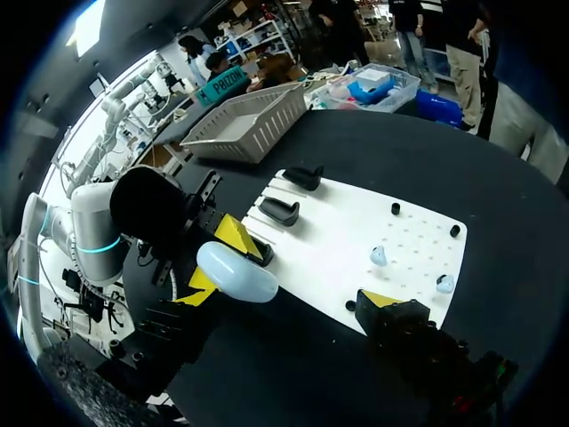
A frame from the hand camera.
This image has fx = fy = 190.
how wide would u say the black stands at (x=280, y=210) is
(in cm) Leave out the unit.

2.9

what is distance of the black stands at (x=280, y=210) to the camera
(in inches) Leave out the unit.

9.1

